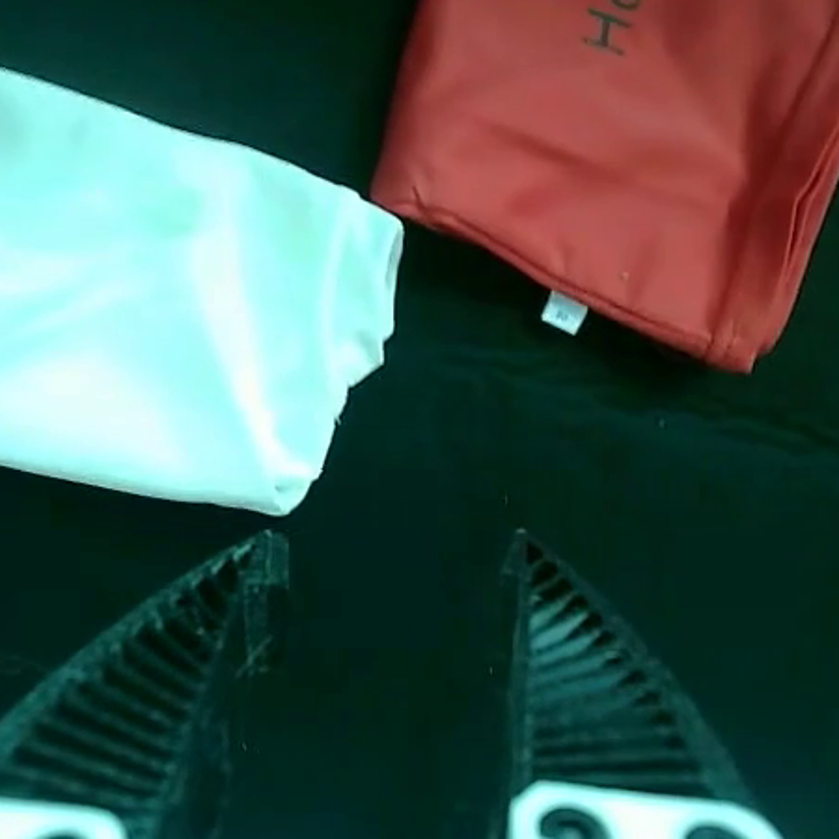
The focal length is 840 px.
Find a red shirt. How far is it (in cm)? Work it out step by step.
Position in the image: (638, 161)
Endpoints: (404, 45), (834, 188)
Span in the image = sqrt((834 - 404)^2 + (188 - 45)^2) = 453 px
Actual span: about 16.5 cm
Depth = focal length * actual span / span in the image = 840 * 16.5 / 453 = 30.6 cm
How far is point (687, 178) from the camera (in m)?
0.31
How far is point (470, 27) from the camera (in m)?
0.30
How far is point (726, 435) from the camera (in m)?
0.33
